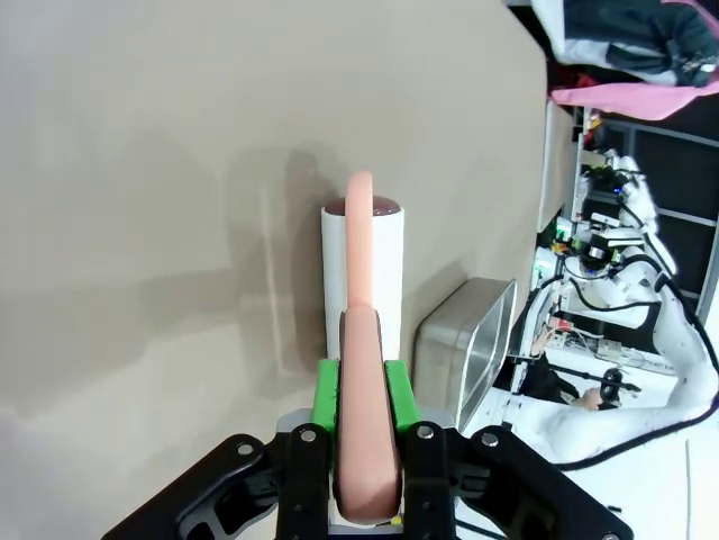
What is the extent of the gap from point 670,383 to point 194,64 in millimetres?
5057

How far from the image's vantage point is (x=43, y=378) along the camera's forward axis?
10.8 cm

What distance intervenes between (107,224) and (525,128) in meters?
0.657

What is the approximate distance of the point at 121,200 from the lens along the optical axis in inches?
4.94

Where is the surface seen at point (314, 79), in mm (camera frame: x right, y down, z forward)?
(-23, -101, 193)

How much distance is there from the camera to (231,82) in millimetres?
152

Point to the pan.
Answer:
(478,350)

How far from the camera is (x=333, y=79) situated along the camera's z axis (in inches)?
8.08

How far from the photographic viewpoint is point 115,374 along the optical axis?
0.439 ft

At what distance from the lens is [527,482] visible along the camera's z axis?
0.309ft

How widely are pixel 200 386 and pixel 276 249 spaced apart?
0.249 feet

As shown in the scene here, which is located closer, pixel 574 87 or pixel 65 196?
pixel 65 196

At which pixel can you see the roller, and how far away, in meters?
(362,271), 0.178 meters

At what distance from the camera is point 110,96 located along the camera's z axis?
0.111 meters

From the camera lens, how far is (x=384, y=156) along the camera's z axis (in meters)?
0.265

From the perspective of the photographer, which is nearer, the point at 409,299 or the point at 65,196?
the point at 65,196

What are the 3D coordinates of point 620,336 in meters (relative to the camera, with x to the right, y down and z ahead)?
(3.134, 0.726, 4.153)

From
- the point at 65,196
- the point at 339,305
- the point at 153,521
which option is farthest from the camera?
the point at 339,305

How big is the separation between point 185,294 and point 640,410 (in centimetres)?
92.4

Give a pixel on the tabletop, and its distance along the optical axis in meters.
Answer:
[169,169], 0.139 meters
